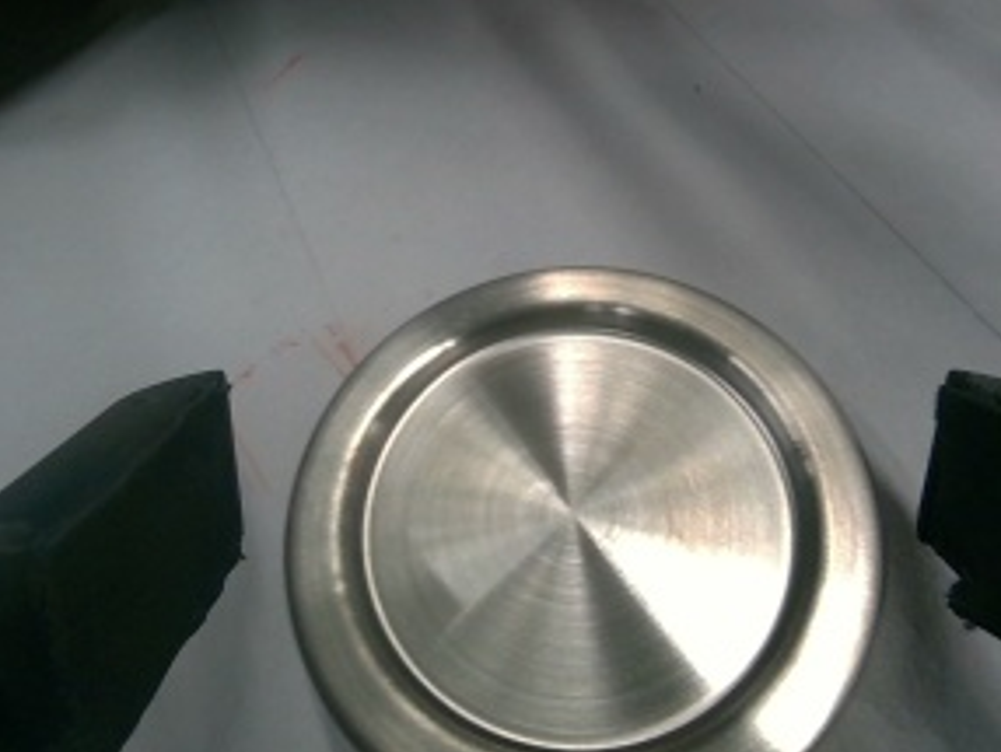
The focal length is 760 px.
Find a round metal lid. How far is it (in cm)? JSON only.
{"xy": [586, 526], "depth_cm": 9.3}
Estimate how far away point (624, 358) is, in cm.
10.3
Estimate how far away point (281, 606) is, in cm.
11.0
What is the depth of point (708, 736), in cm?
7.9
